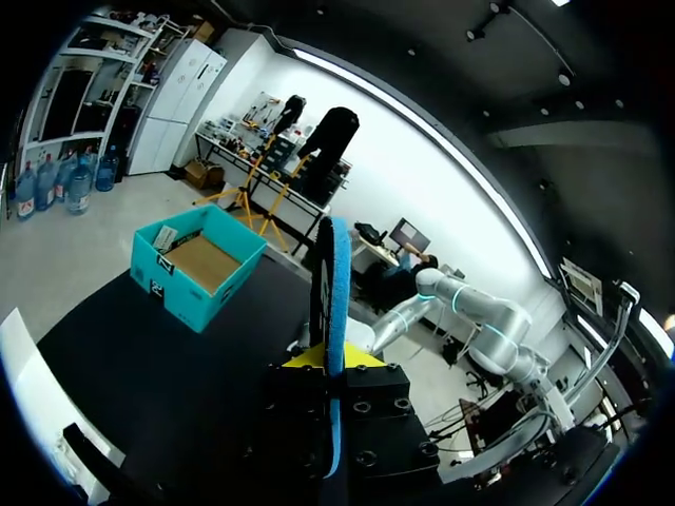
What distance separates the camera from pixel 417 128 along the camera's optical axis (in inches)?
104.69

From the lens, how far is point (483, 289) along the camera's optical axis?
3.386 m

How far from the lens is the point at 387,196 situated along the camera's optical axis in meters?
3.024

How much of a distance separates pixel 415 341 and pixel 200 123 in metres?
4.517

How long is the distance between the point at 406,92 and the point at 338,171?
1.460 m

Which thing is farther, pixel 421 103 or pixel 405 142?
pixel 405 142

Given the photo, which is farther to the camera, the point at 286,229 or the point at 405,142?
the point at 286,229

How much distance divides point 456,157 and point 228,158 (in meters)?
3.443

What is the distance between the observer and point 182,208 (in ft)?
6.922

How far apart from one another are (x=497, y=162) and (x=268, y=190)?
11.470 feet

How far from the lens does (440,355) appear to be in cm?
310.4

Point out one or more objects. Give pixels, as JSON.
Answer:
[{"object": "insole", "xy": [332, 296]}]

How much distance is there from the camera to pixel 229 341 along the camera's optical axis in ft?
1.771

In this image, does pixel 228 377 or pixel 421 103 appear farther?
pixel 421 103

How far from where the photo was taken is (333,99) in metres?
2.626

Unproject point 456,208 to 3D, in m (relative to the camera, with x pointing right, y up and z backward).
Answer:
(1.827, 0.761, -2.973)

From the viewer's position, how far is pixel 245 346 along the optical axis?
0.562 metres

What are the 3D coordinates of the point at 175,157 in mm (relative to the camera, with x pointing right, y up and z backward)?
(-2389, 1505, -2440)
